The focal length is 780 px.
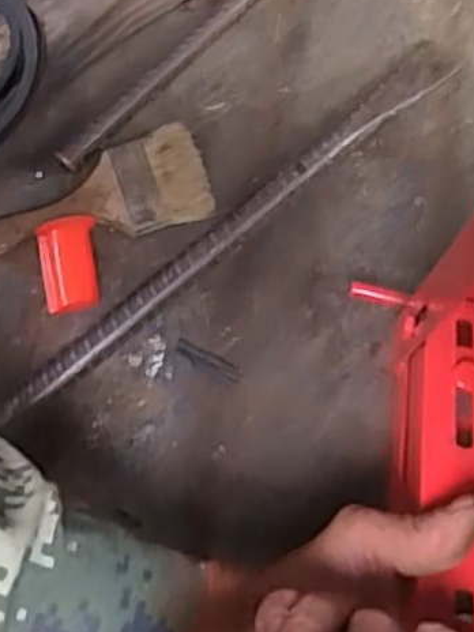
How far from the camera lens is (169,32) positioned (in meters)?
0.61

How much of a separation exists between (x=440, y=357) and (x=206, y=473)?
171mm

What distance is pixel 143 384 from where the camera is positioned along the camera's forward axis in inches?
20.55

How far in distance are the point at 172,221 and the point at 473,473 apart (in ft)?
0.82

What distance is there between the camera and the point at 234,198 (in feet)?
1.78

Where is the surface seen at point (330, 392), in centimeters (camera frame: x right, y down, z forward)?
(6.0, 4.5, 51.6)

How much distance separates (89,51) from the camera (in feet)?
1.77

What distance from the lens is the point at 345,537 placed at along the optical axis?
1.247 feet

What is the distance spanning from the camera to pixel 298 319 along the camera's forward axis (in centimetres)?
52.7

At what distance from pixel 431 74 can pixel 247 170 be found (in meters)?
0.16

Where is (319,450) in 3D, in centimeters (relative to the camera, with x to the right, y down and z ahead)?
(5.1, 7.7, 50.7)

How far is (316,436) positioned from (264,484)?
0.137 feet

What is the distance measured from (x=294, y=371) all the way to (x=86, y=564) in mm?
200

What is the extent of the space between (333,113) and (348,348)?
6.69 inches

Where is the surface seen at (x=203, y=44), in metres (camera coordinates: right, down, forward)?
(-0.026, -0.208, 0.572)

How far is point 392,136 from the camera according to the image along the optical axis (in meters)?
0.55

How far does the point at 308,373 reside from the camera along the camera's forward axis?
51.8cm

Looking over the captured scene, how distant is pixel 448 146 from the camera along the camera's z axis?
55.4 cm
